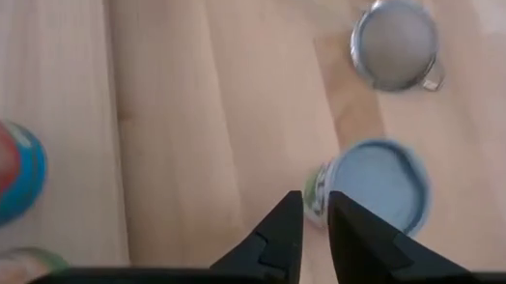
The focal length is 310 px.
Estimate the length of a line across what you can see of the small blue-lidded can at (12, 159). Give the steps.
Actual span ≈ 5.5 cm
Edges: (12, 123), (12, 219)
Span in pixels = 219 - 123 = 96 px
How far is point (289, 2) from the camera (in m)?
0.307
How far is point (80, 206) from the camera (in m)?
0.194
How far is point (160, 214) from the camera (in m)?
0.243
